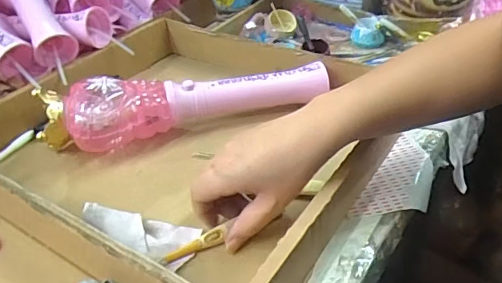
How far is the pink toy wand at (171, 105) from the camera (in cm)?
50.8
